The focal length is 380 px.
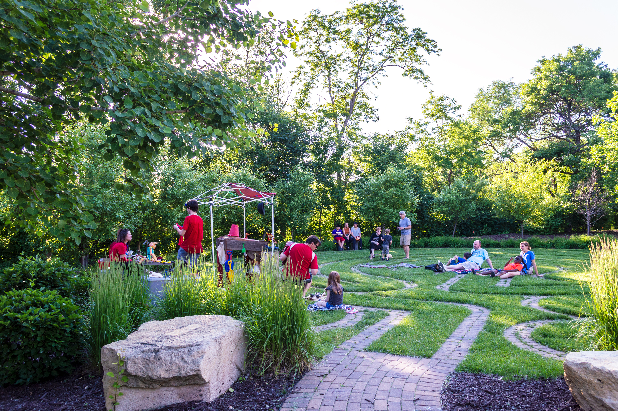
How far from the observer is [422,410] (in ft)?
10.2

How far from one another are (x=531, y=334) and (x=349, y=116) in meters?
25.5

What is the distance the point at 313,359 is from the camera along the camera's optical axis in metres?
4.15

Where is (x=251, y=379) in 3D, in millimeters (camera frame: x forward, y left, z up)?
(3826, 586, -1769)

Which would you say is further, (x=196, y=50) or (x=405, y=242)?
(x=405, y=242)

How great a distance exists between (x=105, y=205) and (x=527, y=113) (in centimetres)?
3444

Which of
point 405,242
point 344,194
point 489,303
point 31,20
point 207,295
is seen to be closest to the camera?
point 31,20

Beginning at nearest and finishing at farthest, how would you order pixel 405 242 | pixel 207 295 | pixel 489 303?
pixel 207 295 < pixel 489 303 < pixel 405 242

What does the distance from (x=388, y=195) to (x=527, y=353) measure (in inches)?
724

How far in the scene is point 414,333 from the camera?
5.23 metres

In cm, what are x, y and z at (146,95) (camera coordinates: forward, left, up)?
(399, 173, 117)

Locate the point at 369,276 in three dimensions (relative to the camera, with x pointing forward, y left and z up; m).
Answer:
(10.89, -1.76, -2.06)

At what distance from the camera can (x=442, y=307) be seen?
267 inches

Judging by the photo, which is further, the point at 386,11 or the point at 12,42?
the point at 386,11

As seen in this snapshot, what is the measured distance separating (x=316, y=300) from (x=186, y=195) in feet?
32.9

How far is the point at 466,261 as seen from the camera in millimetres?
11750

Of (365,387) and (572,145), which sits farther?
(572,145)

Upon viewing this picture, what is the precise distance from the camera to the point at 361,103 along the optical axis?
29750 mm

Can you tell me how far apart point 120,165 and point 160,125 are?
9.74 metres

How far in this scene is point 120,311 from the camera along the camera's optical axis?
4.29m

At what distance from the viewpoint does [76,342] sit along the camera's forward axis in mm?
4180

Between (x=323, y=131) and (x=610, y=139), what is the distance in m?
16.7

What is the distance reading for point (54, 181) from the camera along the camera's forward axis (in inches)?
153
